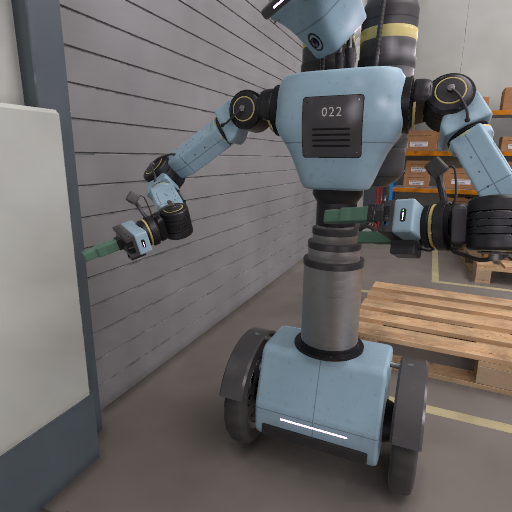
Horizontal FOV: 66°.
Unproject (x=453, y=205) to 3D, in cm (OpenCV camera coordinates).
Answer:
(26.5, -6.8, 52.5)

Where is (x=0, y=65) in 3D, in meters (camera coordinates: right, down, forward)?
(-0.611, -0.456, 0.936)

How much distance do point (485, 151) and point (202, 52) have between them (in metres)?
1.398

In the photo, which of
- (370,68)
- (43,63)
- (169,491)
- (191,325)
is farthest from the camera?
(191,325)

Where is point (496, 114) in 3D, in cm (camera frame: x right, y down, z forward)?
(260.5, -153.3, 423.7)

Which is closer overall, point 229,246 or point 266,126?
point 266,126

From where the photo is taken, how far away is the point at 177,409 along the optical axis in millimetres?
1424

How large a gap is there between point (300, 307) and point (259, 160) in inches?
37.44

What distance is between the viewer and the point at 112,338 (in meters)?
1.425

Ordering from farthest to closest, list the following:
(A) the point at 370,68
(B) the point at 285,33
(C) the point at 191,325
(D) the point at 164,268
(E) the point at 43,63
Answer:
(B) the point at 285,33 > (C) the point at 191,325 > (D) the point at 164,268 > (E) the point at 43,63 > (A) the point at 370,68

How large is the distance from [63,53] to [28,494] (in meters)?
1.132

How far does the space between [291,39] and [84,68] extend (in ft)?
6.450

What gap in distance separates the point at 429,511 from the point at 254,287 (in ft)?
5.601

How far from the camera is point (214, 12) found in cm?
181.0

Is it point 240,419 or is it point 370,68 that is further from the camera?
point 240,419

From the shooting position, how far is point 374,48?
0.981 meters

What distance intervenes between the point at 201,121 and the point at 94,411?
4.208 ft

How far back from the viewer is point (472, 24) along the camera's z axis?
4.697 metres

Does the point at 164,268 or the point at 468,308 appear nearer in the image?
the point at 164,268

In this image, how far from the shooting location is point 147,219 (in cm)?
87.7

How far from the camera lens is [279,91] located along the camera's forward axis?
95.0 centimetres

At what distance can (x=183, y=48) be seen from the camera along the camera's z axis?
5.336 feet

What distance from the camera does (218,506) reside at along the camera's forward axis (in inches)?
40.54
